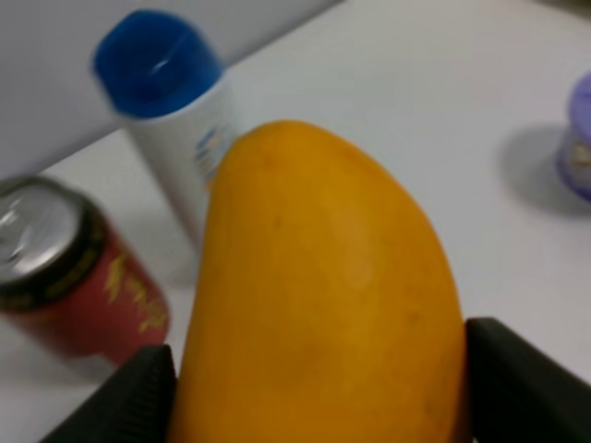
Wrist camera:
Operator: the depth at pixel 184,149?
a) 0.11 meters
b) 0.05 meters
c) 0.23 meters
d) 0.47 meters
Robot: c) 0.23 meters
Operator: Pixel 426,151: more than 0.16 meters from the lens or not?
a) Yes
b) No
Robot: a) Yes
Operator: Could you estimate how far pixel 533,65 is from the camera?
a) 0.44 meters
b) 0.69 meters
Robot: a) 0.44 meters
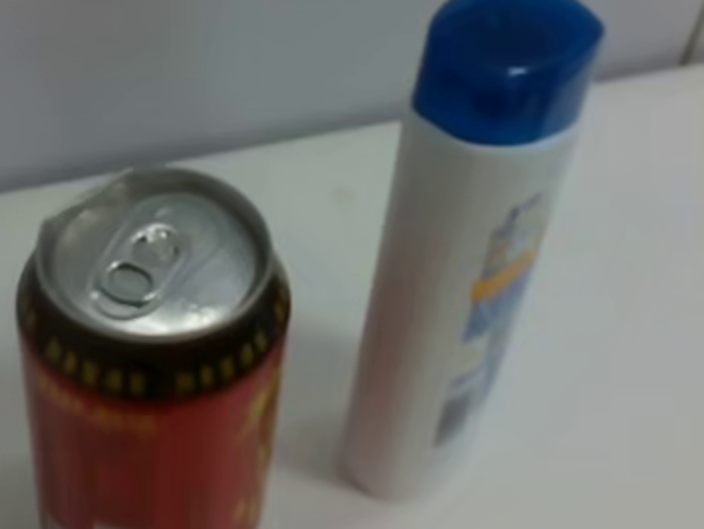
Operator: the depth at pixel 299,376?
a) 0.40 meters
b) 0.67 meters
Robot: a) 0.40 meters
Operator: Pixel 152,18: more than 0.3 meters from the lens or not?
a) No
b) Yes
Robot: b) Yes
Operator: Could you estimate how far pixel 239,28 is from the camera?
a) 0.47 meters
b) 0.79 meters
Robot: a) 0.47 meters
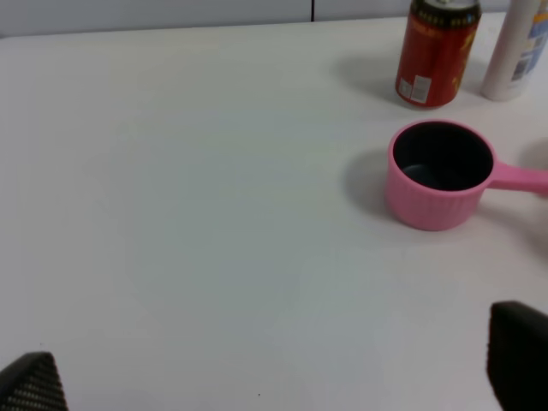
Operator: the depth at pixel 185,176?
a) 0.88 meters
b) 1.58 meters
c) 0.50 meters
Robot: c) 0.50 meters
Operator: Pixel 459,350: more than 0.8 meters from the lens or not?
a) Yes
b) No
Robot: b) No
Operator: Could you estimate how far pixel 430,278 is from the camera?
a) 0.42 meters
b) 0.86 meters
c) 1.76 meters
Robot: a) 0.42 meters
